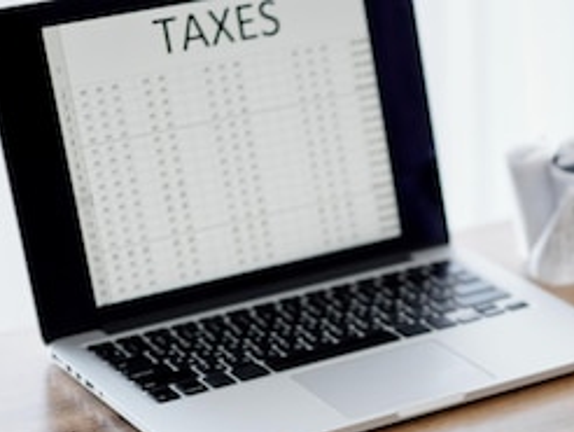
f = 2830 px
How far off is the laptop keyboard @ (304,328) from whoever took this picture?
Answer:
1.73m.
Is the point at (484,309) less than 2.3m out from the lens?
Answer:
Yep.
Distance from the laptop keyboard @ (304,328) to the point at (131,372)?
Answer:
0.12m.
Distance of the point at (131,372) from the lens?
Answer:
1.67m.
